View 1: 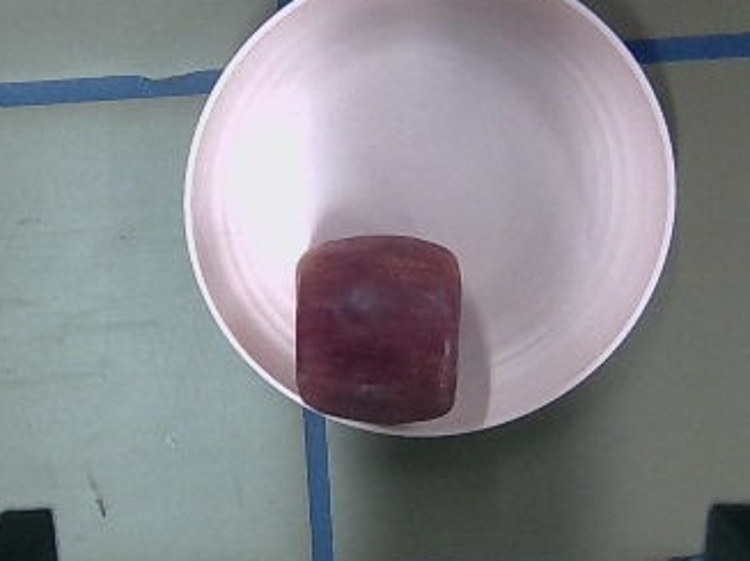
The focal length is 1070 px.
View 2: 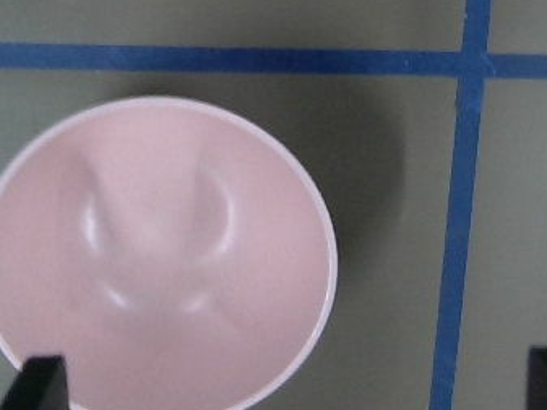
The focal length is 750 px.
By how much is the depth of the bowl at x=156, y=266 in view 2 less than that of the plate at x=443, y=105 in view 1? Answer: 13.8 cm
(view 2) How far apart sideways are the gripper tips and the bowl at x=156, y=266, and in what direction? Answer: 4.6 cm left
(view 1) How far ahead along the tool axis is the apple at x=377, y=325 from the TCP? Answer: 23.3 cm
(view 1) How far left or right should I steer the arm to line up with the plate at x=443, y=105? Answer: 4.1 cm right
